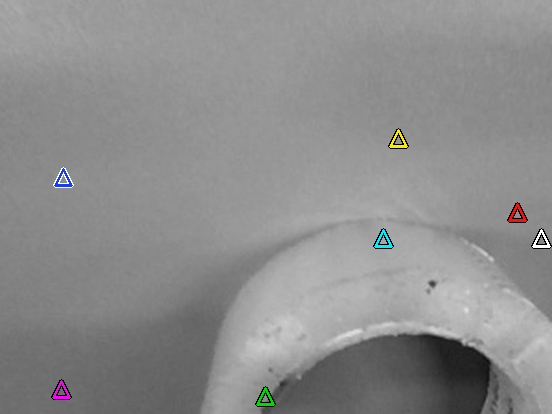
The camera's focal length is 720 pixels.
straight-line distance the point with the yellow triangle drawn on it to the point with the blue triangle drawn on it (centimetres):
10.1
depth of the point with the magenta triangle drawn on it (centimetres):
23.3
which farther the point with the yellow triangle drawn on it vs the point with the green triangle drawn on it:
point with the yellow triangle drawn on it
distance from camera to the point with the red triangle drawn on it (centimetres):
21.7
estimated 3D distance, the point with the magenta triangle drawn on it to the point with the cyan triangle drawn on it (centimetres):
11.7
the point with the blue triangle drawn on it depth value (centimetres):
21.8
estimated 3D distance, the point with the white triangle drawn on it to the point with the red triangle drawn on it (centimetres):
1.2
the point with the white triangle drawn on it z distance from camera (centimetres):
21.9
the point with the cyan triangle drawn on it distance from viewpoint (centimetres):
20.0
